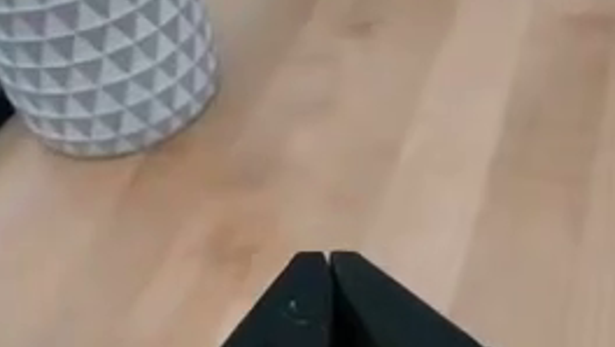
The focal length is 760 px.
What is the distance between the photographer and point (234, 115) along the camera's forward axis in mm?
452

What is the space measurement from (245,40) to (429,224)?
203 mm

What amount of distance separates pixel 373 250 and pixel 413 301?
0.282m

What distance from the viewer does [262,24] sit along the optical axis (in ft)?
1.694

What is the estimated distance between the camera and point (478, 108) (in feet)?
1.393

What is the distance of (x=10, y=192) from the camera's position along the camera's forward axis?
433 mm

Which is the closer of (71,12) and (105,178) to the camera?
(71,12)

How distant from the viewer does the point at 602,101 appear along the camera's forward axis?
0.414 meters

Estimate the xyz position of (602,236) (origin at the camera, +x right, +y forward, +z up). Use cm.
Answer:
(13.3, 35.3, -2.9)

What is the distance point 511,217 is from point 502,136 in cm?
5.7

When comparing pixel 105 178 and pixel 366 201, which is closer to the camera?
pixel 366 201

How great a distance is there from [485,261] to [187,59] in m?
0.198

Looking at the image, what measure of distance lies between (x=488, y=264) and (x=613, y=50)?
0.172 m

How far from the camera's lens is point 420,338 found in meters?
0.076

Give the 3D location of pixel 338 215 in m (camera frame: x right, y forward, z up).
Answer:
(0.015, 0.384, -0.021)

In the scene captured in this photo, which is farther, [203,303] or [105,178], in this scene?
[105,178]

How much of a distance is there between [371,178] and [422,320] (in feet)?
1.045

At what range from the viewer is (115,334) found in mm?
353

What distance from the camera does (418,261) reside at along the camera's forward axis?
357 mm

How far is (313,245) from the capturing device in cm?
37.3

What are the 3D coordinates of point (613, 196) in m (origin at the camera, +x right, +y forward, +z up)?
(0.144, 0.367, -0.011)
